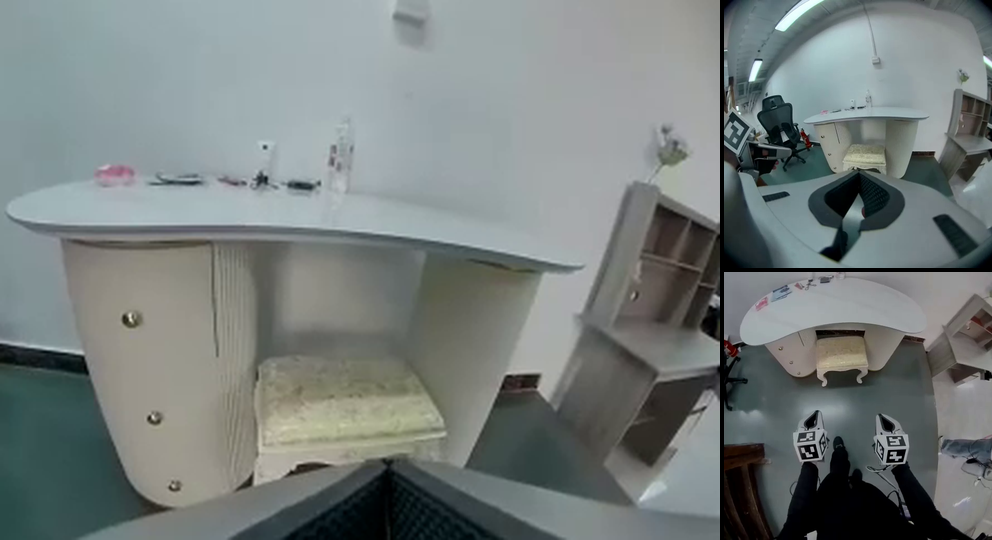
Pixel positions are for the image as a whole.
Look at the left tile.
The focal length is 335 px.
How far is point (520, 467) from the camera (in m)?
1.03
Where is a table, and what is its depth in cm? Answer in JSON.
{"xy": [447, 248], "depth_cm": 57.5}
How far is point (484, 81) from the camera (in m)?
0.88
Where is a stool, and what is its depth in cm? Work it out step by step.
Pixel: (346, 393)
Edge pixels: (258, 420), (431, 397)
Size in the image = √((431 − 258)² + (420 − 397)²) = 175 px
Real size ≈ 33.0 cm
Distance = focal length × real size ÷ size in the image = 335 × 33.0 ÷ 175 = 63.2 cm
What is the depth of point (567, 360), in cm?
141.8
